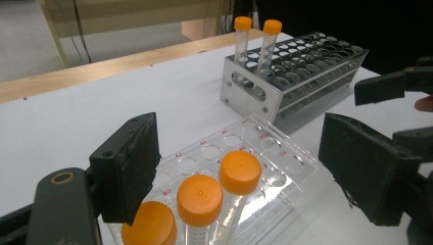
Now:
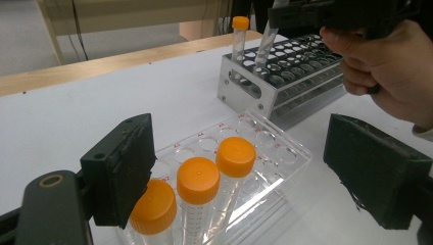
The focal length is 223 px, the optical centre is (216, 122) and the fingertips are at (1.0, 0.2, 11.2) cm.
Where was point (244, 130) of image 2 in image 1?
[248, 136]
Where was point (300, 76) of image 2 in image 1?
[306, 77]
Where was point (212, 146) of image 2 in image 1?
[216, 154]
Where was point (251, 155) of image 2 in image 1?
[256, 171]
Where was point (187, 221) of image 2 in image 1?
[189, 240]
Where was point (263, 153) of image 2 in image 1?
[269, 161]
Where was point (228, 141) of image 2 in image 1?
[231, 155]
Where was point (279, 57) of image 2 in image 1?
[283, 57]
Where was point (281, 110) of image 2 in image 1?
[286, 112]
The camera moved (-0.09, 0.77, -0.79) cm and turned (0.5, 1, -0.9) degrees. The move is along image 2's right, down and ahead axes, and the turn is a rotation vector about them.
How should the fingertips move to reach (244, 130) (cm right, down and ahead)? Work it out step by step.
Same point in image 1: (248, 136)
Lens distortion: small
With the camera's turn undone = (248, 136) rotated by (-0.5, -1, 0.9) degrees = (244, 138)
Parallax in y = 138 - 130 = 8 px, too small to triangulate
Depth by eye ≈ 21.0 cm
Right of the camera = (x - centre x) * depth / focal length = (244 - 216) * 21.0 / 223 = 2.6 cm
Down from the camera = (y - centre y) * depth / focal length = (130 - 122) * 21.0 / 223 = 0.8 cm
From the fingertips = (right, down, depth) - fingertips = (2.6, 0.8, 21.0) - (1.0, 0.2, 11.2) = (1.6, 0.6, 9.8) cm
Between the fingers? no
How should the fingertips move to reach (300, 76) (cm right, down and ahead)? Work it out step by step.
Same point in image 1: (306, 77)
Lens distortion: small
With the camera's turn undone = (306, 77) rotated by (-0.5, -1, 0.9) degrees = (302, 81)
Parallax in y = 81 - 76 = 5 px, too small to triangulate
Depth by eye ≈ 29.6 cm
Right of the camera ≈ 11.3 cm
Down from the camera ≈ -6.2 cm
From the fingertips = (right, down, depth) - fingertips = (11.3, -6.2, 29.6) - (1.0, 0.2, 11.2) = (10.3, -6.4, 18.4) cm
Between the fingers? no
